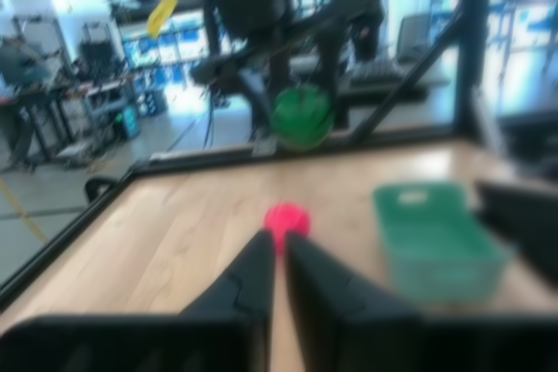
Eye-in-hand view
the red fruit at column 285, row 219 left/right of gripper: right
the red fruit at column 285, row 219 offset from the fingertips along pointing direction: 282 millimeters
